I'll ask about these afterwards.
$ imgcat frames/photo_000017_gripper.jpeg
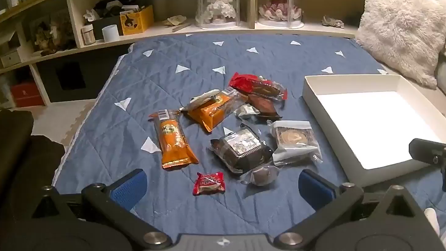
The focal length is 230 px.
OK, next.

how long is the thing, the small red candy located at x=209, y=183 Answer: 0.04 m
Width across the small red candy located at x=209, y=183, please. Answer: 0.03 m
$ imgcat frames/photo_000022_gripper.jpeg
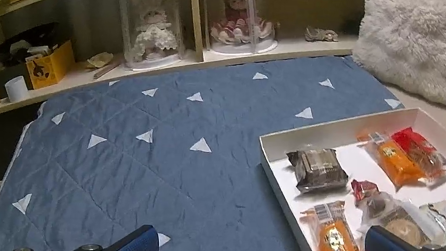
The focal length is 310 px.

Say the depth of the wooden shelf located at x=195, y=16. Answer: 0.69 m
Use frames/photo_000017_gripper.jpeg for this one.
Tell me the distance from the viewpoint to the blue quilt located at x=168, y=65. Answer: 0.58 m
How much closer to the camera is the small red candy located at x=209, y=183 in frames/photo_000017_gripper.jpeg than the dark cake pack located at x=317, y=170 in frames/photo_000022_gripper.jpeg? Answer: 0.12 m
